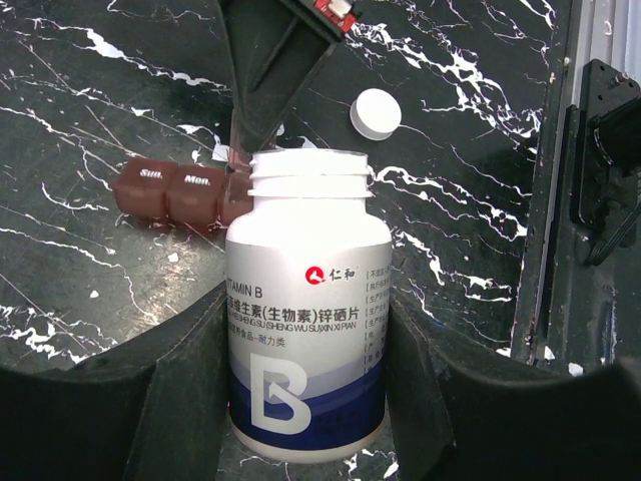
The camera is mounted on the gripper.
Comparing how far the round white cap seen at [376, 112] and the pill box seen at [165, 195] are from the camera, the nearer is the pill box.
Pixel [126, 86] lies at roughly 26.4 centimeters from the camera.
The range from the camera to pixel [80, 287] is 22.7 centimeters.
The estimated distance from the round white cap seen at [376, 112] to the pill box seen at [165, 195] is 17.2 centimeters.
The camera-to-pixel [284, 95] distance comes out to 20.9 centimeters.
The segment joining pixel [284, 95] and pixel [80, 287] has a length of 16.0 centimeters.
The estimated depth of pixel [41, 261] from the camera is 22.4 centimeters.
